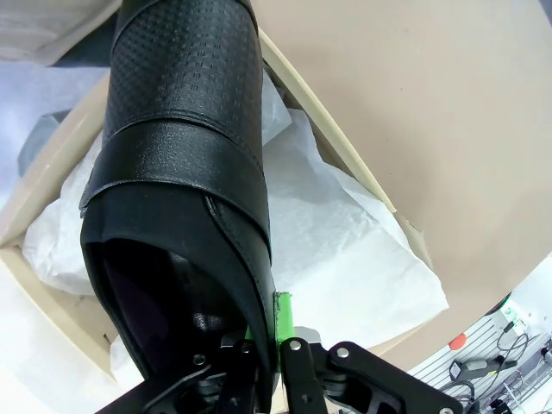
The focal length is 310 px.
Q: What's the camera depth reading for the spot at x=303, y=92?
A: In this image, the depth of the spot at x=303, y=92 is roughly 20.9 centimeters.
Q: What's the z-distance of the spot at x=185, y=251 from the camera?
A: The spot at x=185, y=251 appears at a camera distance of 7.9 centimeters.
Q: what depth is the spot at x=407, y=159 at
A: The spot at x=407, y=159 sits 33.7 centimeters from the camera.
